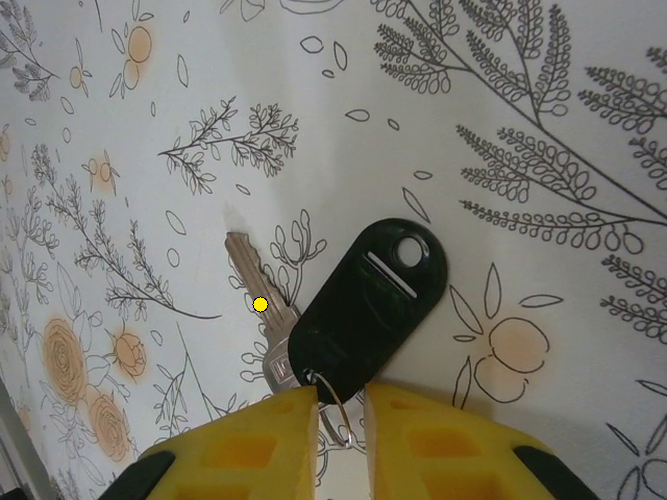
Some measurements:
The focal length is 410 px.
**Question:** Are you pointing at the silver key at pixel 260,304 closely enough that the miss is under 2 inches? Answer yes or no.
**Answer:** Yes

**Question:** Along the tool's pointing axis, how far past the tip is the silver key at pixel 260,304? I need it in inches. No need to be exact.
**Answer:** 1

